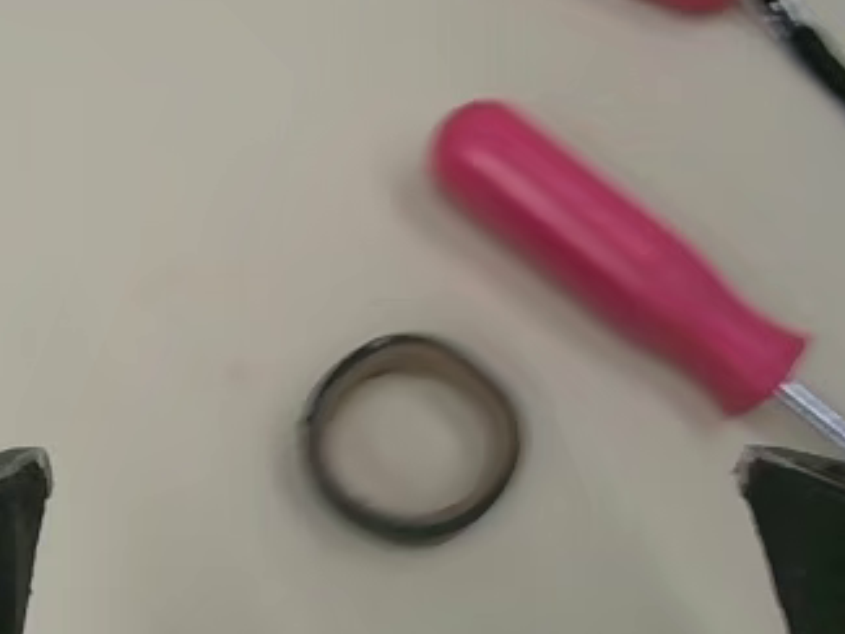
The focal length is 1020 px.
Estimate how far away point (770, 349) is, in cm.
19.9
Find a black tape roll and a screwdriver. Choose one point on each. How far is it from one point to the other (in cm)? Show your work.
Black tape roll: at (391, 354), depth ≈ 21.1 cm
Screwdriver: at (523, 185), depth ≈ 20.6 cm
Difference across the image ≈ 4.3 cm
Depth difference = 21.1 − 20.6 = 0.5 cm
Distance = √(difference across the image² + depth difference²) = √(4.3² + 0.5²) = 4.3 cm
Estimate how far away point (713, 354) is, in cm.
20.0
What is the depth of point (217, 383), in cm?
21.5
